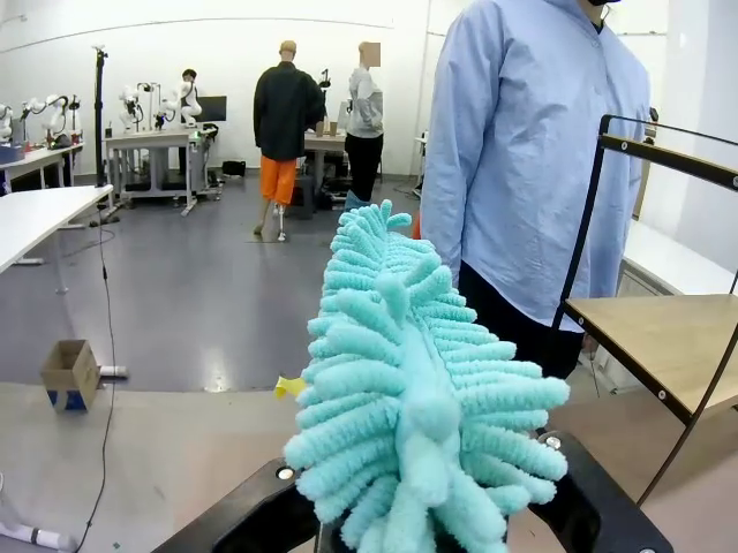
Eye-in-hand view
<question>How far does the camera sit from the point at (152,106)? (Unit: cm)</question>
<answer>Around 402.9 centimeters.</answer>
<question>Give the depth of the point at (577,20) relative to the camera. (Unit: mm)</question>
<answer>About 567 millimeters from the camera.</answer>
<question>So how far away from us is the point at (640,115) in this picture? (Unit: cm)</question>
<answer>About 64.4 centimeters.</answer>
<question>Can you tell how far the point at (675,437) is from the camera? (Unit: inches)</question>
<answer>It's 17.0 inches away.</answer>
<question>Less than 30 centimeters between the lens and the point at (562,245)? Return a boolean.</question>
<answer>false</answer>
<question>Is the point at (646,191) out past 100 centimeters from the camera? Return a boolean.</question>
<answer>true</answer>
